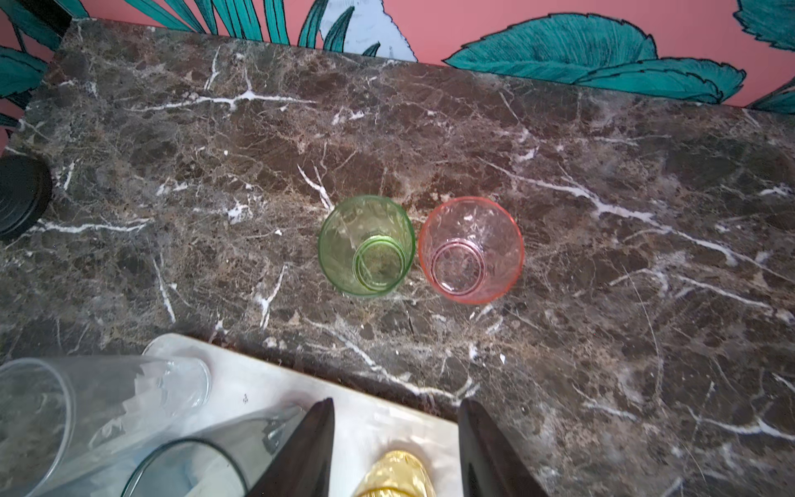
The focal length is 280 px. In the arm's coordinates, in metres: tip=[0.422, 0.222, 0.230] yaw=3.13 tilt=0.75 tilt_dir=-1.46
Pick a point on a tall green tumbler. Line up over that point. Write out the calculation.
Tall green tumbler: at (365, 240)
Going straight down, the gripper lands at: (414, 366)
Gap right in the image ≈ -0.053 m
Gap up in the image ≈ 0.130 m
Image right, in the arm's axes = (cos(yaw), sin(yaw)) = (cos(3.13), sin(3.13)) = (-1.000, 0.012)
Image up, in the arm's axes = (-sin(yaw), cos(yaw)) = (-0.012, -1.000)
Move = gap right · image right + gap up · image up = -0.053 · (-1.000, 0.012) + 0.130 · (-0.012, -1.000) = (0.051, -0.131) m
Goal = tip + move = (0.422, 0.222) + (0.051, -0.131) = (0.473, 0.091) m
Distance to move = √(0.051² + (-0.131)²) = 0.141 m
Already lined up (within 0.02 m)? 0.141 ≥ 0.02, so no
